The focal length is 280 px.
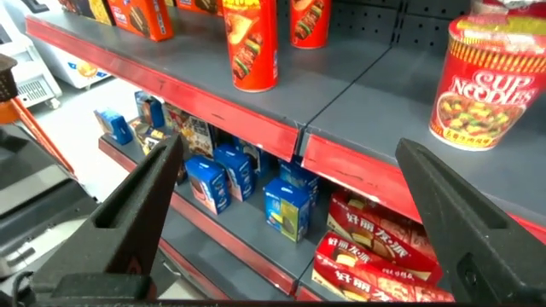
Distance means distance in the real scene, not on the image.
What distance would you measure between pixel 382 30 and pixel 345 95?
0.210 m

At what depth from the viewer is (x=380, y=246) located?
598 millimetres

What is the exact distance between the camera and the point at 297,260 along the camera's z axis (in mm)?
646

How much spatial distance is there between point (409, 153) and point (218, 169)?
622mm

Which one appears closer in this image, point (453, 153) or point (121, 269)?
point (121, 269)

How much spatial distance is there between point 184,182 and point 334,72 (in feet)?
1.846

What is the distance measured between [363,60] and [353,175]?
22.7cm

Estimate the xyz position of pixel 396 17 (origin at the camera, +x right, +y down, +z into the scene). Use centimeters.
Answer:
(21.2, -23.2, 47.8)

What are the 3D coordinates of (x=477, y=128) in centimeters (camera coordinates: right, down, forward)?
(20.1, -2.4, 27.4)

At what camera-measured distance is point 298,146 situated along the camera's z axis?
342 millimetres

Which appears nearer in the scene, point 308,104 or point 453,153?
point 453,153

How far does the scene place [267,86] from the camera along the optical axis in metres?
0.392

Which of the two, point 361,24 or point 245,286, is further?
point 245,286

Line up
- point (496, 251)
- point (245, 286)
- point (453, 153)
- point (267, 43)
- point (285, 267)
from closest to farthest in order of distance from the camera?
point (496, 251)
point (453, 153)
point (267, 43)
point (285, 267)
point (245, 286)

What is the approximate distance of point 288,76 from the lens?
0.424m

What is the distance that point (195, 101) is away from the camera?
1.374ft

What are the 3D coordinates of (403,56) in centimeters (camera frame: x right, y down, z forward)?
(21.2, -15.5, 45.2)

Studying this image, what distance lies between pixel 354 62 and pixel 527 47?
24.6 cm

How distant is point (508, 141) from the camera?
11.87 inches

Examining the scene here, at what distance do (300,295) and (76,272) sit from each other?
63.5cm

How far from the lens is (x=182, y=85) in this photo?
42.1 cm

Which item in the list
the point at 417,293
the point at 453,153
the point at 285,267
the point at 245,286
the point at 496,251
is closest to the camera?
the point at 496,251

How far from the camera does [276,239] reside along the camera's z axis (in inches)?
27.02
